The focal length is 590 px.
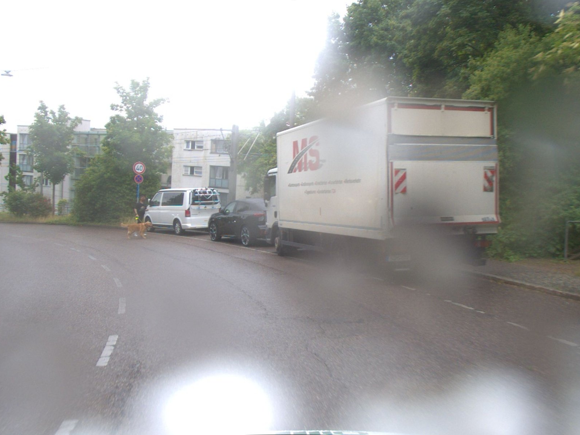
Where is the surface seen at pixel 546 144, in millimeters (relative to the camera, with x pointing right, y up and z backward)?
(7098, 1920, -16177)

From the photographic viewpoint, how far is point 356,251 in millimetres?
12733

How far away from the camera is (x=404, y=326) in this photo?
7.54 m

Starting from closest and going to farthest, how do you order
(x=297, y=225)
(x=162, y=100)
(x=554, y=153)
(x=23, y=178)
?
(x=297, y=225) → (x=554, y=153) → (x=162, y=100) → (x=23, y=178)

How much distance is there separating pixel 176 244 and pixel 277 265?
25.1 ft

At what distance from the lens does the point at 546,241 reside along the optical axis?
14.6 metres

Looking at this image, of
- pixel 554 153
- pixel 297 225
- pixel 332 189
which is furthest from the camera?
pixel 554 153

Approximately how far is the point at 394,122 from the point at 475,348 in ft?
17.8

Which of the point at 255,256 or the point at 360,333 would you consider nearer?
the point at 360,333

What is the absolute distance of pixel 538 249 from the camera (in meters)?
14.3

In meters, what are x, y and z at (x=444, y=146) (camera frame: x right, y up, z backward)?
(3.03, 1.31, -11.40)

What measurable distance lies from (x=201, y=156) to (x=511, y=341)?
2357 inches

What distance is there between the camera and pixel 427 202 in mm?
11080

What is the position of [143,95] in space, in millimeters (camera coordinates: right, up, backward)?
(-7556, 5954, -30077)

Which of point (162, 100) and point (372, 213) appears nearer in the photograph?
point (372, 213)

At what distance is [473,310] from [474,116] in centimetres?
448

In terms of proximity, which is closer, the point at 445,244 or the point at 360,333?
the point at 360,333

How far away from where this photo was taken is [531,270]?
12.5 meters

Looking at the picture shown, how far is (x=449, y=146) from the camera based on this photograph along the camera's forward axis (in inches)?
448

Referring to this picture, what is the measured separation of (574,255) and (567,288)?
4.58 meters

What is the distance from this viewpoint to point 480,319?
786 centimetres

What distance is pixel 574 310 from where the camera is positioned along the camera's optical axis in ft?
27.7

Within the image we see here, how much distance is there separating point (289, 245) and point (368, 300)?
7371mm
